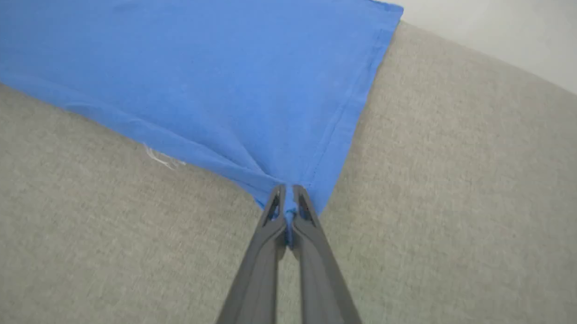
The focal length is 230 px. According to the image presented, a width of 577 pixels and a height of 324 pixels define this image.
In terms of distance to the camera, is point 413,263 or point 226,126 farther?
point 226,126

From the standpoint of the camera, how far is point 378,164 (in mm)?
171

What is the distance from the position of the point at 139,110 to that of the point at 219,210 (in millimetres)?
98

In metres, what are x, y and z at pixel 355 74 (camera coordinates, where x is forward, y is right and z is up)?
(0.209, 0.060, 0.078)

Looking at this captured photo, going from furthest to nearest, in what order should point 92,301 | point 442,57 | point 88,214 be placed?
1. point 442,57
2. point 88,214
3. point 92,301

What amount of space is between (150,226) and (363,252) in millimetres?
133

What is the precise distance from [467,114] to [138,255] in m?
0.281

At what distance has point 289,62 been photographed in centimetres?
20.3

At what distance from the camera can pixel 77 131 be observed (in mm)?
169

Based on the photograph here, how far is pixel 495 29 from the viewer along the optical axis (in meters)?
0.336

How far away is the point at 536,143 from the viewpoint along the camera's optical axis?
19.7 cm

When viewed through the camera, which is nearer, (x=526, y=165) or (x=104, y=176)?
(x=104, y=176)

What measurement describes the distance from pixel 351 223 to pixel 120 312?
5.68 inches

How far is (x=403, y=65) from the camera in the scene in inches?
9.31

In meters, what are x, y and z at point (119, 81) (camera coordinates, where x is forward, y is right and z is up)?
(0.180, -0.131, 0.062)

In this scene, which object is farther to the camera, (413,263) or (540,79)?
(540,79)

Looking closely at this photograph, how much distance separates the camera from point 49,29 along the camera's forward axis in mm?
204

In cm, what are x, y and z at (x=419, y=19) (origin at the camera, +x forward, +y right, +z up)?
(37.4, 21.0, 22.8)

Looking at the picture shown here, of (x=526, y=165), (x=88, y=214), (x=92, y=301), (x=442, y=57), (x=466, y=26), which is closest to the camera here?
(x=92, y=301)

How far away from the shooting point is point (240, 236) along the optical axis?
139 mm

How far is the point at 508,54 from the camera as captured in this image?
0.350 metres

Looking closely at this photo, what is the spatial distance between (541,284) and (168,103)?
29.2 cm

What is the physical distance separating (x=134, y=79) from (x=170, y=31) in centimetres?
5.6
